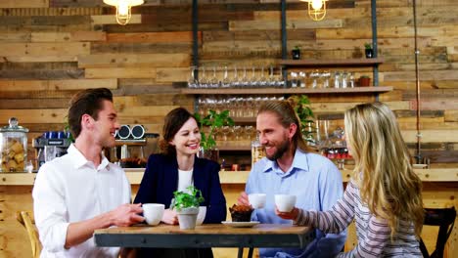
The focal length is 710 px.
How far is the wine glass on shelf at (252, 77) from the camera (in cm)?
680.9
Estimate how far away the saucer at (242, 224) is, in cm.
245.7
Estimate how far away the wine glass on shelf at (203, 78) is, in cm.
682.0
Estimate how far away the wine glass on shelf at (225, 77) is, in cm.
681.6
